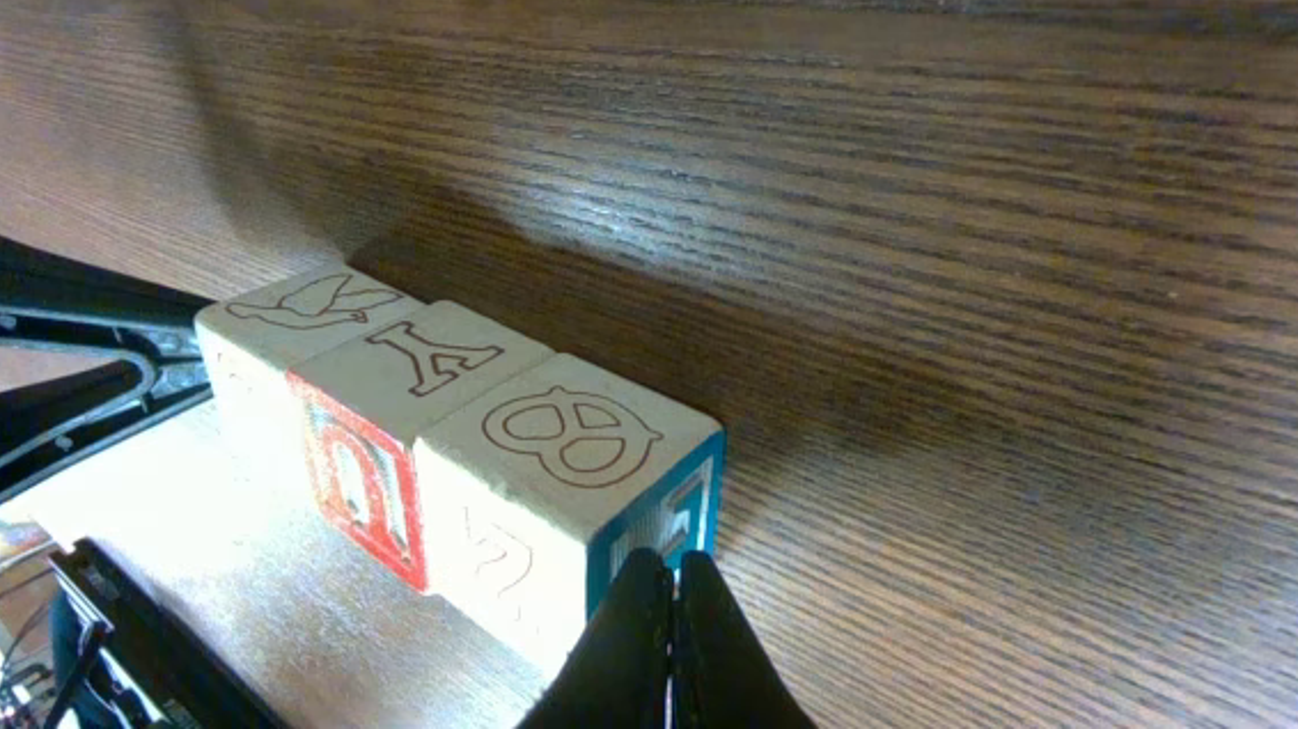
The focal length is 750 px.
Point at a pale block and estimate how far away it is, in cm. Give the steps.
Location: (409, 372)
Opposite edges: (334, 525), (451, 304)
Size in pixels = sqrt((451 - 334)^2 + (525 - 304)^2) = 250 px
Real size: about 4.1 cm
Depth = focal length * real size / size in pixels = 750 * 4.1 / 250 = 12.3 cm
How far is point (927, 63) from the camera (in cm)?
7.2
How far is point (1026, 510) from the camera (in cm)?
8.3
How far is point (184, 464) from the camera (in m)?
0.276
